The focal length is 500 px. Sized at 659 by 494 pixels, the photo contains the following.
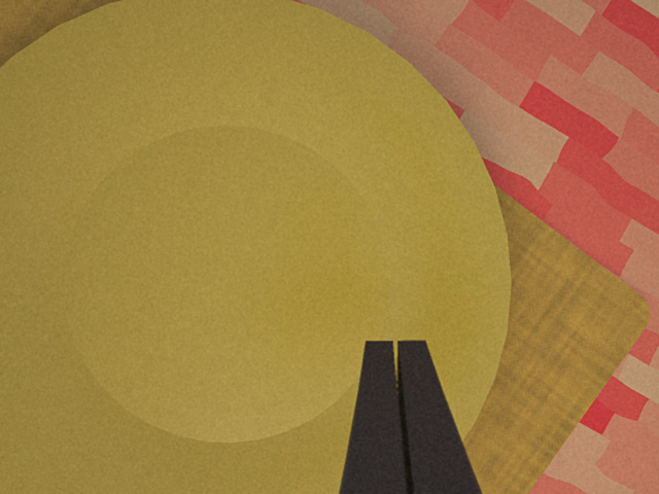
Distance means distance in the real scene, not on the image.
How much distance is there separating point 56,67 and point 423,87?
144mm

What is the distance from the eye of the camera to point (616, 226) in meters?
0.225

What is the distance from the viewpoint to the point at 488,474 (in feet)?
0.752

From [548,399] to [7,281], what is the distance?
0.785ft

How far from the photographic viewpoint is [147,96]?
21.0 centimetres

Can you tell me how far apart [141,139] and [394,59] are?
0.110 m

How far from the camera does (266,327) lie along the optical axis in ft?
0.724

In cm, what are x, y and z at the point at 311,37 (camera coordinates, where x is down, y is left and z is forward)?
(-8.5, 0.7, 20.4)

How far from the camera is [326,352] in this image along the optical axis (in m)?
0.221

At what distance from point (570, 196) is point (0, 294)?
247 mm

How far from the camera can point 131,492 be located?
0.216 m

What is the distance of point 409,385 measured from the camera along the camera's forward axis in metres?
0.091

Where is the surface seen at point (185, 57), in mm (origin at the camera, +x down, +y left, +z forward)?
(-76, 57, 206)

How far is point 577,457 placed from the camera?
9.09 inches
